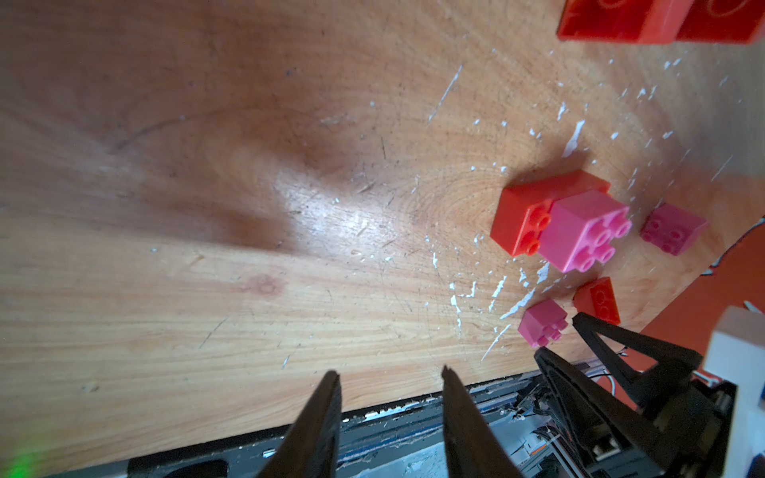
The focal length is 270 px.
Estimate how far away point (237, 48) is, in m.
0.071
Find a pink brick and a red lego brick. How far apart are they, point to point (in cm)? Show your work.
Pink brick: at (588, 216), depth ≈ 12.5 cm
Red lego brick: at (522, 220), depth ≈ 13.6 cm
Gap across the image ≈ 2.6 cm
Depth gap = 13.6 − 12.5 = 1.1 cm
Straight-line distance = √(gap across the image² + depth gap²) = √(2.6² + 1.1²) = 2.8 cm
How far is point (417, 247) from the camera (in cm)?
14.1
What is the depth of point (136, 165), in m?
0.075
